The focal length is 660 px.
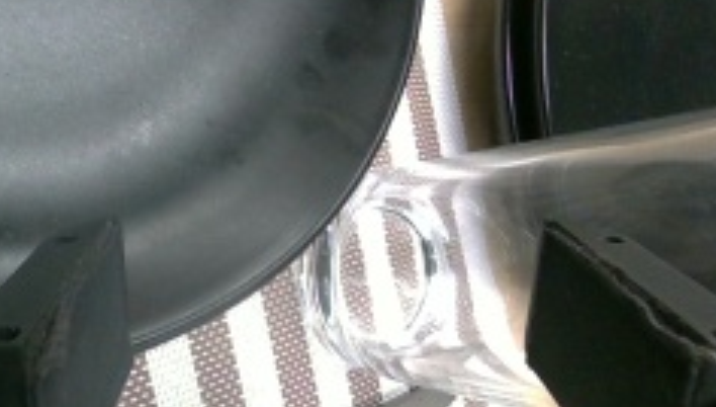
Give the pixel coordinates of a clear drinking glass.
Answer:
(587, 195)

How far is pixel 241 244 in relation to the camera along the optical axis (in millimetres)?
135

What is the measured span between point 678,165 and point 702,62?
0.234 meters

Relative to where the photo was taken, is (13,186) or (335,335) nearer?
(13,186)

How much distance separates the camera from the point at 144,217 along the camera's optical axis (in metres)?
0.129

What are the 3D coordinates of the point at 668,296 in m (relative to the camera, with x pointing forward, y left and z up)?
(0.081, -0.035, -0.011)

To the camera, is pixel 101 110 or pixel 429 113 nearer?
pixel 101 110

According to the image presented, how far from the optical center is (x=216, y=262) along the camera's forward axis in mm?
131

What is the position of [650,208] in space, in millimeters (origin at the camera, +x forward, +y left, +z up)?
(101, -41, -1)

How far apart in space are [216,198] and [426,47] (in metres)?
0.105

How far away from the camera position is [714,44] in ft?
1.074

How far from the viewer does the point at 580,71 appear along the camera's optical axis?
251 mm

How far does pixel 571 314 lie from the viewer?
9.4 cm

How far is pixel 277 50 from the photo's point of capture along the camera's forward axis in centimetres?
16.0

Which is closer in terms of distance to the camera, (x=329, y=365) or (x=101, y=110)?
(x=101, y=110)

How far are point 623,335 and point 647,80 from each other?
231 mm

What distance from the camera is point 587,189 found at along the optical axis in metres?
0.111

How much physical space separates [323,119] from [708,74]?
0.238m
